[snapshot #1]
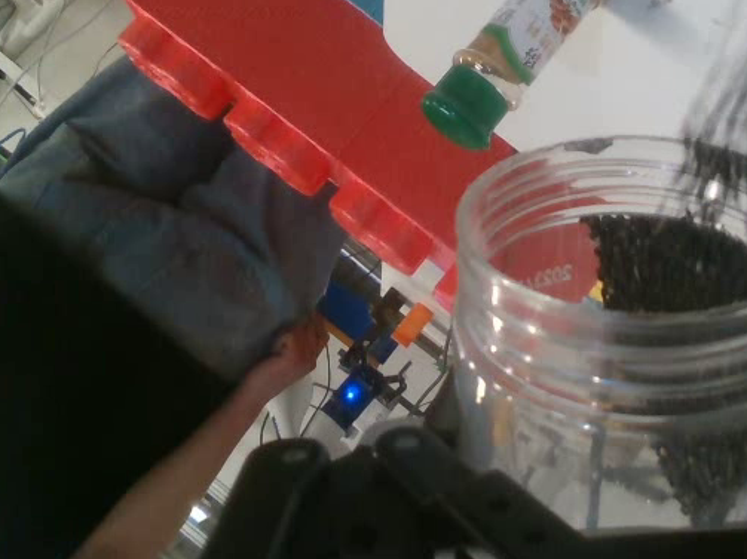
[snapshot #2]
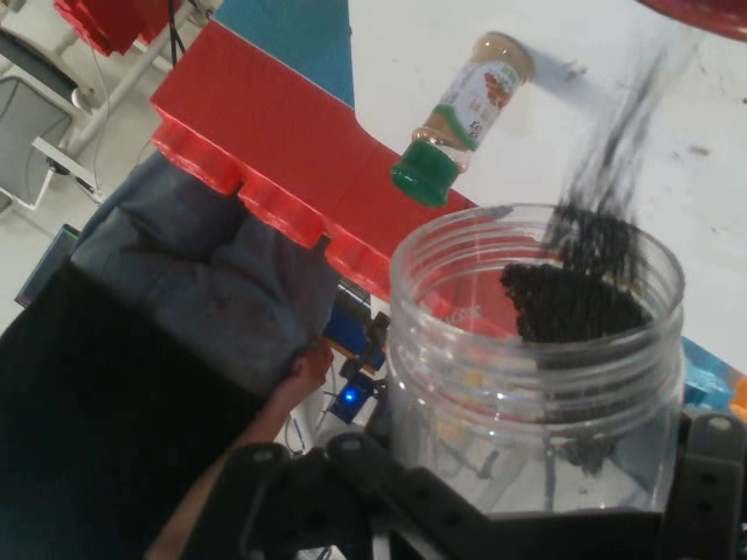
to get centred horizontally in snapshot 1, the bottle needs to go left.
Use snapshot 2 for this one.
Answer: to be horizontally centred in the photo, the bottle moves left.
